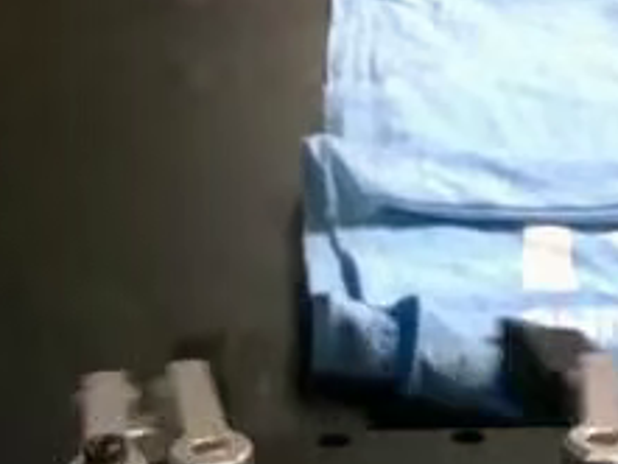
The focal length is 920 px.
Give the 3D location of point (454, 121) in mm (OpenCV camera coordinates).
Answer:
(53, -41, 333)

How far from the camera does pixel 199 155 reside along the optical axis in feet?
1.029

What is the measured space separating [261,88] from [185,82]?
1.16 inches

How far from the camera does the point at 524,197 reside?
290 millimetres

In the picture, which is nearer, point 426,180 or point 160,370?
point 160,370

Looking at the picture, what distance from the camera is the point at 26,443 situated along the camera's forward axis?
21.6cm

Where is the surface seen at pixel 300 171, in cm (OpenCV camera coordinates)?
(-0.3, -2.1, 30.8)

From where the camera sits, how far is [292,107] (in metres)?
0.343

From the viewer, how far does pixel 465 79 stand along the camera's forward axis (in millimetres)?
358

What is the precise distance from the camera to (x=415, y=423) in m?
0.251

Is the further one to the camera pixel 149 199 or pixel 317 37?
pixel 317 37

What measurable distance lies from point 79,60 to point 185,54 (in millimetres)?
42

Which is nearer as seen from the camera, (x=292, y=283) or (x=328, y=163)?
(x=292, y=283)

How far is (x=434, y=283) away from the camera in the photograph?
25.7 centimetres

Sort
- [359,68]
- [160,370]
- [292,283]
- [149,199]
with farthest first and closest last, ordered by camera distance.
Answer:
[359,68] → [149,199] → [292,283] → [160,370]

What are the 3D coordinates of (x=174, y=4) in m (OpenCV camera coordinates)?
(-0.061, -0.105, 0.414)

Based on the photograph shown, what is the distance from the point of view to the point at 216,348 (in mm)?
242

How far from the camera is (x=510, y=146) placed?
320 mm

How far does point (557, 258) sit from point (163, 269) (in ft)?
0.375

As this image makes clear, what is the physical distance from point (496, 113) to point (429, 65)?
4.2cm

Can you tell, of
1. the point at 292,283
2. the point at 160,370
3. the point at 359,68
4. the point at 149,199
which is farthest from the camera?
the point at 359,68

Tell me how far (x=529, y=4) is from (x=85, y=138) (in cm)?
21.9

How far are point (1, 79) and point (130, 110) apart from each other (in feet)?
0.183
